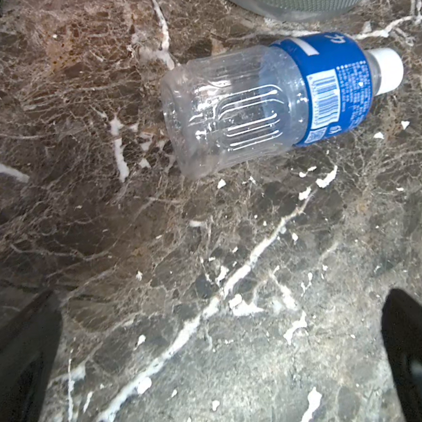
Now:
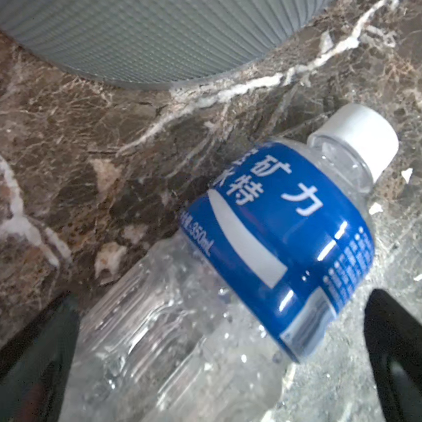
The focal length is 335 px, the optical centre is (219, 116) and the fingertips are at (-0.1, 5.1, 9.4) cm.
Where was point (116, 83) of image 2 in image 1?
out of view
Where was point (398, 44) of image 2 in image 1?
[415, 45]
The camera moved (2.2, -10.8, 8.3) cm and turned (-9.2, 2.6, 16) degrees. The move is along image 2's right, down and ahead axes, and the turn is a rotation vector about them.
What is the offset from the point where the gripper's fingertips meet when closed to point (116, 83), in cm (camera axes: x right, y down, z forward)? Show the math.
Same point in image 1: out of view, so can't triangulate
Depth by eye ~ 15.6 cm
Right of the camera = (x - centre x) * depth / focal length = (116 - 219) * 15.6 / 335 = -4.8 cm
Down from the camera = (y - centre y) * depth / focal length = (83 - 116) * 15.6 / 335 = -1.5 cm
Offset = (right, down, depth) - fingertips = (-4.8, -1.5, 15.6) - (-0.1, 5.1, 9.4) = (-4.7, -6.6, 6.2) cm
Between the fingers? no
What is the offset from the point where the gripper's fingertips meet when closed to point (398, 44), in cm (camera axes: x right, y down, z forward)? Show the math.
Same point in image 1: (415, 45)
Lens distortion: small
With the camera's turn undone = (415, 45) rotated by (9.2, -2.6, -16) degrees = (371, -63)
Disparity in y = -63 - 44 = -107 px
Pixels from centre = -63 - 116 = -179 px
Depth = (focal length * move down - pixels from centre * move ahead) / disparity = (335 * (-10.8) - (-179) * 8.3) / (-107) = (-3618 - (-1485.7)) / (-107) = -2132.3 / (-107) = 19.9 cm
Right of the camera ~ 10.7 cm
Down from the camera ~ -4.0 cm
Offset = (right, down, depth) - fingertips = (10.7, -4.0, 19.9) - (-0.1, 5.1, 9.4) = (10.8, -9.1, 10.5) cm
Between the fingers? no
